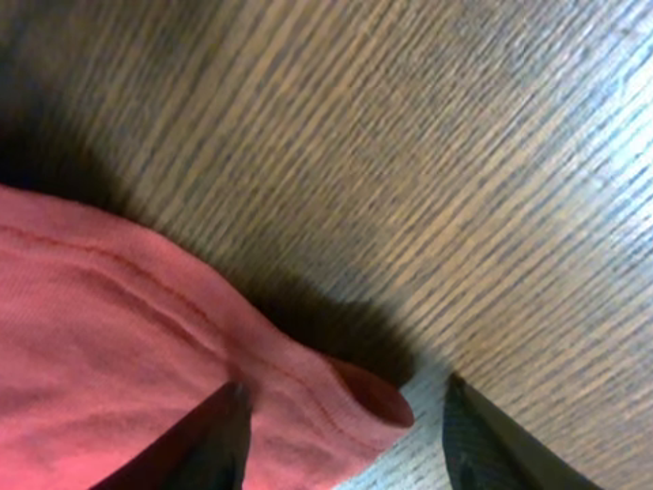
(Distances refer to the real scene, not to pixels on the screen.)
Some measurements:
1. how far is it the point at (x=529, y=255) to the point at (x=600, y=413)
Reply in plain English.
It's about 4.1 centimeters.
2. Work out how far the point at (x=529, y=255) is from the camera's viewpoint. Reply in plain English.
Roughly 7.9 centimeters.
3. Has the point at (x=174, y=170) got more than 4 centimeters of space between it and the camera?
yes
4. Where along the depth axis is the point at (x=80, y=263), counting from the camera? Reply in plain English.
8.8 centimeters or so.
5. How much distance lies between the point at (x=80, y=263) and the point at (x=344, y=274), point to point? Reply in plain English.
Roughly 5.2 centimeters in a straight line.
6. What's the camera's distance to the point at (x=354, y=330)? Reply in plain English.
Depth: 9.1 centimeters.
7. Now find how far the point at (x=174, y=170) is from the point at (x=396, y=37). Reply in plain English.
They're about 4.6 centimeters apart.
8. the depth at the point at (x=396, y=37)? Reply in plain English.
Its depth is about 6.9 centimeters.
